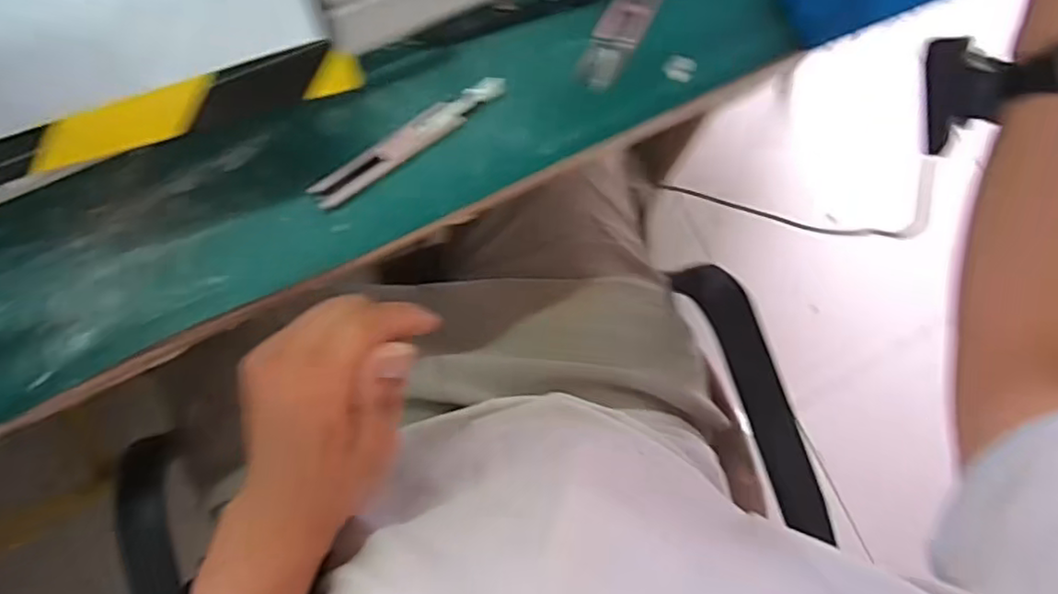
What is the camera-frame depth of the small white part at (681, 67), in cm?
44.9
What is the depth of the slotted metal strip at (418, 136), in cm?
41.9
